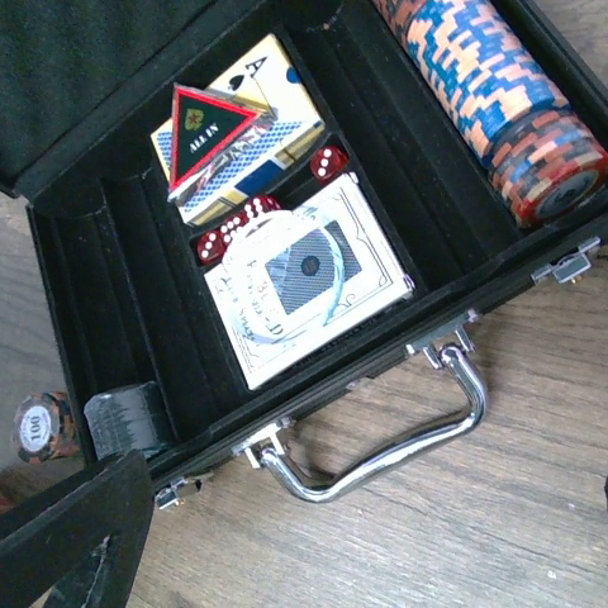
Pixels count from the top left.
[request] Which horizontal and vertical shift centers the end effector on the red-black triangle?
[reply] 0.087 meters to the left, then 0.050 meters up
[request] Along the approach direction, how far must the gripper still advance to reach the silver-backed card deck located at x=326, y=269?
[reply] 0.131 meters
[request] Tell me the gap between the fingertips and the silver handle.
[reply] 0.118 meters
[request] How far is the lid located at x=47, y=62 from where the picture was taken?
[reply] 0.257 meters
[request] From fingertips to the silver latch located at x=570, y=269, what's the distance?
[reply] 0.121 meters
[request] From the fingertips, how far forward (along the gripper axis) is the red-black triangle?
[reply] 0.194 meters
[request] What left-right and up-down translation of the end effector aligns it with the lid located at x=47, y=62, leaving depth alone?
[reply] 0.174 meters to the left, then 0.078 meters up
